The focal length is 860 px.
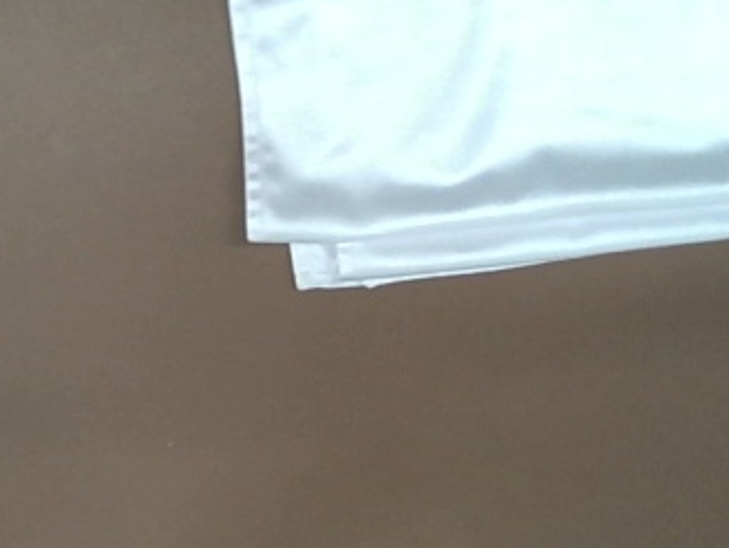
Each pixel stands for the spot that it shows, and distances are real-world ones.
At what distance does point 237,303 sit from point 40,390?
0.527 ft

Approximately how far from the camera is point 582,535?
0.599 metres

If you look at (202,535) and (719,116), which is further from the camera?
(202,535)

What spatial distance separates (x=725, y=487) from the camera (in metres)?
0.587

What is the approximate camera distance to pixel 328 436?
1.938 feet

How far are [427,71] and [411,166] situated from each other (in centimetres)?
5.8

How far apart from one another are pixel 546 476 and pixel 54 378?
34.9 centimetres

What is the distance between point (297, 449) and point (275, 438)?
0.017 metres

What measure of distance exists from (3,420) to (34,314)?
8.7cm

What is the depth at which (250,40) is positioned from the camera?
0.536 meters

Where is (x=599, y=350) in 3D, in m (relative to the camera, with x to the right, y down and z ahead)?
(0.149, 0.050, 0.571)

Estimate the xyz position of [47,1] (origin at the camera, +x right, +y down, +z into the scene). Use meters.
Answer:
(-0.205, -0.177, 0.537)

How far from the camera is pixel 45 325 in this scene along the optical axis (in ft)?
1.909

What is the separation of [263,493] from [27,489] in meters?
0.179

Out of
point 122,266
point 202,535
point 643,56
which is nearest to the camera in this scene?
point 643,56

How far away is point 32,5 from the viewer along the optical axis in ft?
1.765

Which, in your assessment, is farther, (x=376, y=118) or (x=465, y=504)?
(x=465, y=504)

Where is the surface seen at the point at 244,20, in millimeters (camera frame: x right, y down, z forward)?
(-76, -158, 534)

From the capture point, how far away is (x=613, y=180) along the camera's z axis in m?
0.540

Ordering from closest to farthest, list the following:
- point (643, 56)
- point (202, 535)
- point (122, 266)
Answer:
point (643, 56) < point (122, 266) < point (202, 535)

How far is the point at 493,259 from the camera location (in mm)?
554

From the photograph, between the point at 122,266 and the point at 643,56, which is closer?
the point at 643,56

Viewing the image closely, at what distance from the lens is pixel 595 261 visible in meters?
0.559
